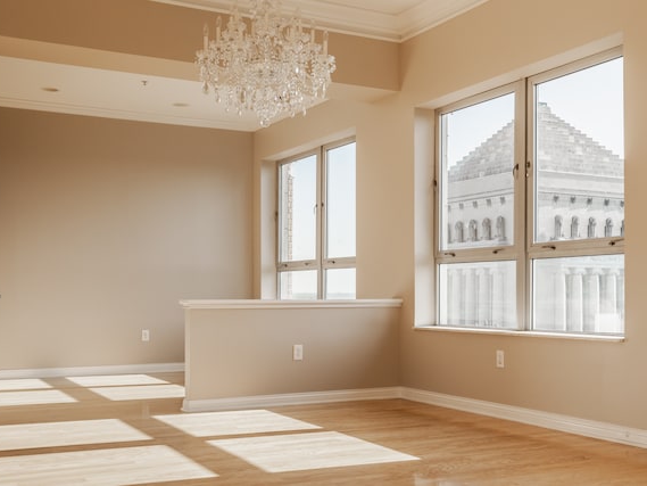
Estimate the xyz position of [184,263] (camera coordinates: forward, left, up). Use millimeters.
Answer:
(8374, 1517, -224)

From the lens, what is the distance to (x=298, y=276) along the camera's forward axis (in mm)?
8278

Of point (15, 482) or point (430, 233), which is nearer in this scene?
point (15, 482)

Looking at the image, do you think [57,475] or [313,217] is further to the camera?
[313,217]

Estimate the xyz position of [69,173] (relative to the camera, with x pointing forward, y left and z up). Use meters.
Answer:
(7.81, 2.59, 0.71)

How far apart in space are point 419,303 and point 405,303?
161mm

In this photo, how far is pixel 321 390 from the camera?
5887mm

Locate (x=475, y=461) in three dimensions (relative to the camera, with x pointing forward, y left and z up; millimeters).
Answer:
(3834, -758, -1086)

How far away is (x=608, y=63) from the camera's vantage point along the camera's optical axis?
465 centimetres

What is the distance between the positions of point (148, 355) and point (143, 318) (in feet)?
1.30

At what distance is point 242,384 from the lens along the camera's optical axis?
220 inches

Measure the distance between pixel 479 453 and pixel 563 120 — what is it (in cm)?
222

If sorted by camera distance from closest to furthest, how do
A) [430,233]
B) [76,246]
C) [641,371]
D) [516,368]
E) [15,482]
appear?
[15,482] < [641,371] < [516,368] < [430,233] < [76,246]

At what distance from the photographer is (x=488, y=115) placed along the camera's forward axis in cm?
561

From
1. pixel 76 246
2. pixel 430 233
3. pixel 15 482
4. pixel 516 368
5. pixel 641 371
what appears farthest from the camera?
pixel 76 246

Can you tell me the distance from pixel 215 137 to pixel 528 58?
445 centimetres

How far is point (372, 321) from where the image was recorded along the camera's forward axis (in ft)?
20.1

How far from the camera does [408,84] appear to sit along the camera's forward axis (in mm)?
6106

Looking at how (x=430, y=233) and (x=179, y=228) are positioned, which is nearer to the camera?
(x=430, y=233)

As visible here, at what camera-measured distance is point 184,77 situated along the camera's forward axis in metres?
5.72

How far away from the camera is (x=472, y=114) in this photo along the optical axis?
5786 millimetres

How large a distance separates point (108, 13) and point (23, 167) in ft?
9.99

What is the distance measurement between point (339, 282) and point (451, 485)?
4.23 meters
